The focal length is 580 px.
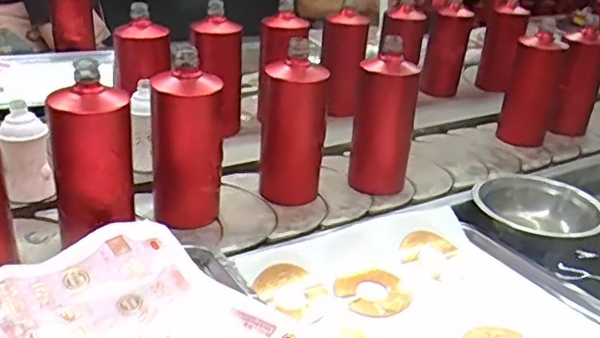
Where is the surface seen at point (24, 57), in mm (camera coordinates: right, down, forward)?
(-554, -224, 1178)

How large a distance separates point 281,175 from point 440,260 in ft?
0.783

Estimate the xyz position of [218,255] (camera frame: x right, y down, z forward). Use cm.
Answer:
(-8.4, 8.8, 60.0)

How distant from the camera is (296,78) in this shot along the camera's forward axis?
75.9 centimetres

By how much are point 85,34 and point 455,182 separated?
85.8 centimetres

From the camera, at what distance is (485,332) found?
0.586 m

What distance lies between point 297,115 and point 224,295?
0.293 meters

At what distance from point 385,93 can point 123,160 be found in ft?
1.146

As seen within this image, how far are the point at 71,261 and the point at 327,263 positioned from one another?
0.919 feet

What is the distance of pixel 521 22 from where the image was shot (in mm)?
1201

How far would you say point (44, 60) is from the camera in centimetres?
118.6

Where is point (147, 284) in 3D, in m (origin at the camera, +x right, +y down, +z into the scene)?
(-0.146, 0.111, 0.562)

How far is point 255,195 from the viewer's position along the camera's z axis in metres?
0.807

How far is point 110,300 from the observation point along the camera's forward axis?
0.543 metres

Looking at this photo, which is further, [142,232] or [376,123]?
[376,123]

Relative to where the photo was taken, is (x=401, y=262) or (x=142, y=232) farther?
(x=401, y=262)

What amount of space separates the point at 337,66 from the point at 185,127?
1.617 ft

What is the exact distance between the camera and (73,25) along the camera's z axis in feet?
4.111

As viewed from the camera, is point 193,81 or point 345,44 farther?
point 345,44

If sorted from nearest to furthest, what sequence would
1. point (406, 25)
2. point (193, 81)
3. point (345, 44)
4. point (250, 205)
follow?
1. point (193, 81)
2. point (250, 205)
3. point (345, 44)
4. point (406, 25)

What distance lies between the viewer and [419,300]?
0.672 meters

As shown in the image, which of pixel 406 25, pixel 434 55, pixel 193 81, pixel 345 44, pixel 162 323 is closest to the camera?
pixel 162 323

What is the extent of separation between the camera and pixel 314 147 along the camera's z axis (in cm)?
78.0
